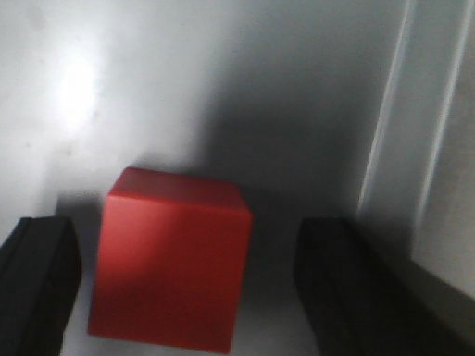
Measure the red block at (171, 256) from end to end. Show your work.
Actual span ≈ 4.6 cm
Edges: (158, 343), (184, 177)
Span in pixels = √((184 − 158)² + (343 − 177)²) = 168 px
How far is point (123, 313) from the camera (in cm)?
11.2
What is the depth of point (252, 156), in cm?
14.5
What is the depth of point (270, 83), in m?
0.144
